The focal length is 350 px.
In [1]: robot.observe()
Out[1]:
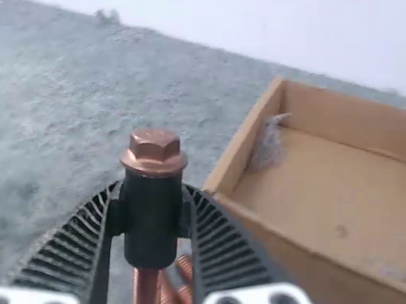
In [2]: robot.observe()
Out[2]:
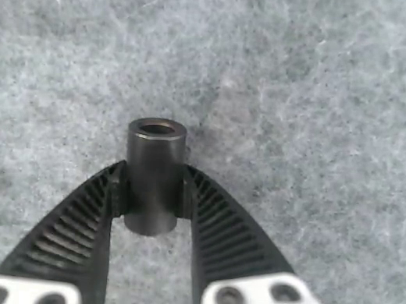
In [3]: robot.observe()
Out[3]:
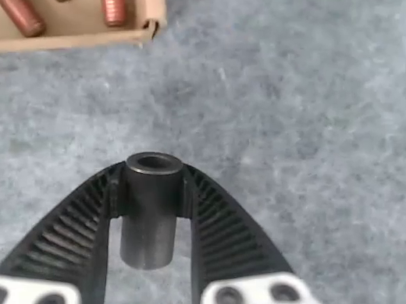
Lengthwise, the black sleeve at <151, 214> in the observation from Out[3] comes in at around 3.9 centimeters.
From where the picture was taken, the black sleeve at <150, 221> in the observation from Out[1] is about 11.6 centimeters away.
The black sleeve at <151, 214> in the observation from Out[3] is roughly 1.9 centimeters across.
